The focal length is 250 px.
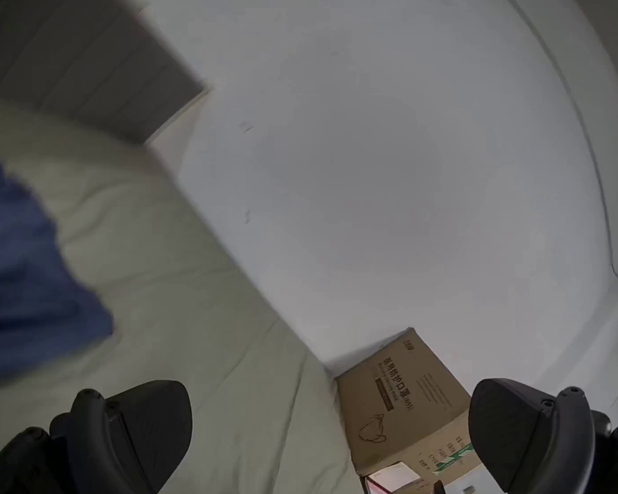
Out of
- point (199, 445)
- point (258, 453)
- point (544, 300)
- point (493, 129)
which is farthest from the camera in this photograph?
point (544, 300)

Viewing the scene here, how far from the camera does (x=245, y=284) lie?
89.3cm

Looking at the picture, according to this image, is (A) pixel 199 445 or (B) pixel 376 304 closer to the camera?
(A) pixel 199 445

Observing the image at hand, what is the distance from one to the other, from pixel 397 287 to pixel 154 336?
3.368ft

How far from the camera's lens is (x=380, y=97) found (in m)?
0.98

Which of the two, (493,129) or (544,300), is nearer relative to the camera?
(493,129)

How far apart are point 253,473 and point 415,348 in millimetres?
972

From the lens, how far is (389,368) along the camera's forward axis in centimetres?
104.6

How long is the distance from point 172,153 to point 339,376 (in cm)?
131.0

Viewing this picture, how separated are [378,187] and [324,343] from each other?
0.78m

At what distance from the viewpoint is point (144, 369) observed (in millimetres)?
304

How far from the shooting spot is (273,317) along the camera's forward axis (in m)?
0.94

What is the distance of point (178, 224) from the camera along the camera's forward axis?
0.67 metres

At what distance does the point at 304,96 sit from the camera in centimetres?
97.7

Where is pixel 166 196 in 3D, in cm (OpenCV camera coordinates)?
(-42.8, -15.5, 67.9)

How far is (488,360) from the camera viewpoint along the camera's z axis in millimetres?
1227

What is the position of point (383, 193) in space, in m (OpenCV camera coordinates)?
(0.318, -0.237, 1.055)

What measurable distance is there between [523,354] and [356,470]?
147.7 cm

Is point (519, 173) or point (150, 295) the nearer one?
point (150, 295)

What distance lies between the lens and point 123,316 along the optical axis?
32.7cm

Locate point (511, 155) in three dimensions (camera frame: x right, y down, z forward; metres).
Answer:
(1.069, -0.521, 1.016)

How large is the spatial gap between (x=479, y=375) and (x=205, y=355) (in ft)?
5.42

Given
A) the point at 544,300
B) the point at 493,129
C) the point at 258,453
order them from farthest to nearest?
the point at 544,300 > the point at 493,129 > the point at 258,453
